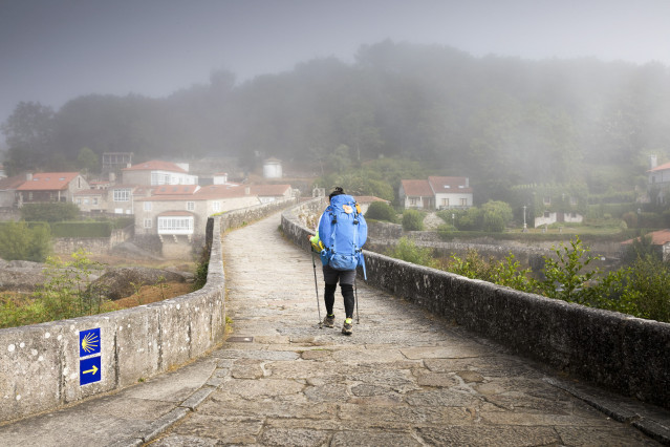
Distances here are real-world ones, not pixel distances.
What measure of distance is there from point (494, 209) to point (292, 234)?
167 feet

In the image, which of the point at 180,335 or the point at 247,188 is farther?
the point at 247,188

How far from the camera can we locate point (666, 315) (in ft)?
19.2

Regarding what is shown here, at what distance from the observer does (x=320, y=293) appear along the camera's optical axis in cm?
880

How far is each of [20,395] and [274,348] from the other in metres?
2.46

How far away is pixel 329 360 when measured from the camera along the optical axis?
4.69 meters

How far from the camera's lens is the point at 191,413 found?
336 centimetres

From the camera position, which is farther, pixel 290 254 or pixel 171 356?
pixel 290 254

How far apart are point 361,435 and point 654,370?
1957 millimetres

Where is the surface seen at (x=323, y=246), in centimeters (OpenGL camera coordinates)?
(-14, -27, -590)

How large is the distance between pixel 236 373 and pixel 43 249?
186 ft

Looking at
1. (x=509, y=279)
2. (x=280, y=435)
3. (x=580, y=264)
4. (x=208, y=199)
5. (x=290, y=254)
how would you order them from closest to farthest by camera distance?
1. (x=280, y=435)
2. (x=580, y=264)
3. (x=509, y=279)
4. (x=290, y=254)
5. (x=208, y=199)

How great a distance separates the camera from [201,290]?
5.38 metres

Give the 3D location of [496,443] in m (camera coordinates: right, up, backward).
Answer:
(0.92, -1.25, -2.83)

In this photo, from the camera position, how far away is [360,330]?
603 centimetres

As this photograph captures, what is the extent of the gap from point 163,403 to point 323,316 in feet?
11.8

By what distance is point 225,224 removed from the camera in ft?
69.6

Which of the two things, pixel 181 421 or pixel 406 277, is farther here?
pixel 406 277

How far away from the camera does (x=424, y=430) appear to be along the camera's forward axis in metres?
3.03

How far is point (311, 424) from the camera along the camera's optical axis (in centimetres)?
316

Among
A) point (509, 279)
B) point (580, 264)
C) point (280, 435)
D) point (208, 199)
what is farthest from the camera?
point (208, 199)

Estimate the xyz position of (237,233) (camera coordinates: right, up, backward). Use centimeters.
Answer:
(-403, -41, -2055)

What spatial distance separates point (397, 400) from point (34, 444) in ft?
7.49
